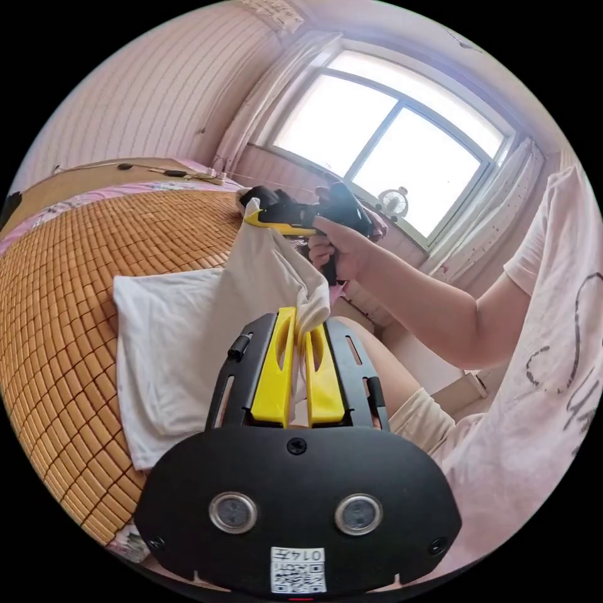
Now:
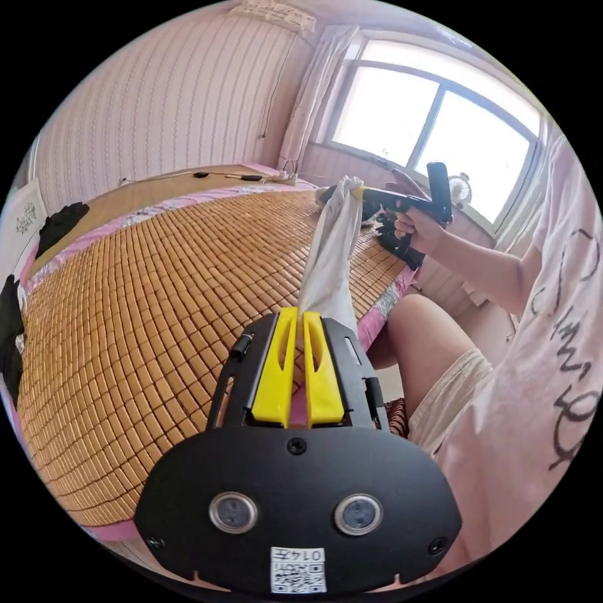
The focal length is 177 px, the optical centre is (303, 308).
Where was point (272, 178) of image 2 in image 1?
[198, 176]
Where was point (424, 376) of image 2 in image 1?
hidden
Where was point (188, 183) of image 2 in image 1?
[110, 175]
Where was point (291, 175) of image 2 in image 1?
[219, 174]
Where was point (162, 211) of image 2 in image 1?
[69, 209]
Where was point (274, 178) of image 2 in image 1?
[200, 176]
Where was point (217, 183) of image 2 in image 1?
[137, 177]
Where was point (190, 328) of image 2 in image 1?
[56, 373]
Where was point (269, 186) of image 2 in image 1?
[191, 184]
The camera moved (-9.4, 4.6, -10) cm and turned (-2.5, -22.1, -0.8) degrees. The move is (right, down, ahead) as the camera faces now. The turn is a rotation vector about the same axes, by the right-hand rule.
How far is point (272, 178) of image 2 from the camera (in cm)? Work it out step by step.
Same point in image 1: (198, 176)
Lens distortion: too large to triangulate
Depth by eye ≈ 115.0 cm
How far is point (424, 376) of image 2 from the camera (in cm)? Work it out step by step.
Same point in image 1: hidden, so can't triangulate
Depth by eye ≈ 30.3 cm
